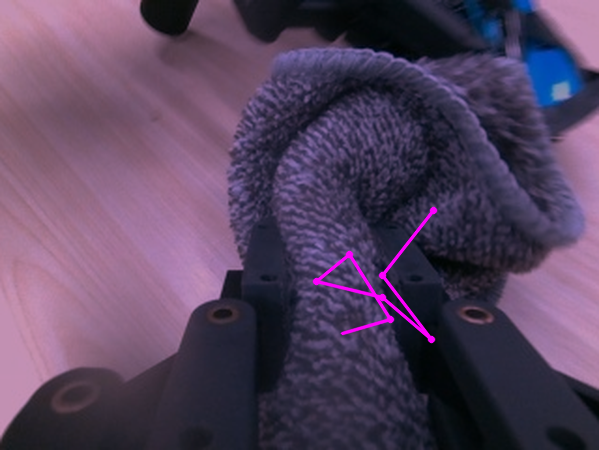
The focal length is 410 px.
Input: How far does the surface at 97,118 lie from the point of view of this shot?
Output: It's about 18.4 cm away.
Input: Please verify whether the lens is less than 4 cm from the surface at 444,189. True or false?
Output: False
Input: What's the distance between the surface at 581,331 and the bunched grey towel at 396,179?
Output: 8.7 cm
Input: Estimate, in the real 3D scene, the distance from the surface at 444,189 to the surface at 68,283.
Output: 13.5 cm
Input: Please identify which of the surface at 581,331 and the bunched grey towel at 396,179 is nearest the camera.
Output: The closer one is the bunched grey towel at 396,179.
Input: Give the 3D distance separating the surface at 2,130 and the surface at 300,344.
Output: They're about 19.4 cm apart.
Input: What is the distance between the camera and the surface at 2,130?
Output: Looks like 18.7 cm.
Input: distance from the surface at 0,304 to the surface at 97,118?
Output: About 8.9 cm, straight-line.
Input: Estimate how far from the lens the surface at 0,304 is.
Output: 14.7 cm.
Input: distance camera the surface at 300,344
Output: Roughly 7.0 cm from the viewpoint.
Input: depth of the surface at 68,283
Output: 14.8 cm or so.
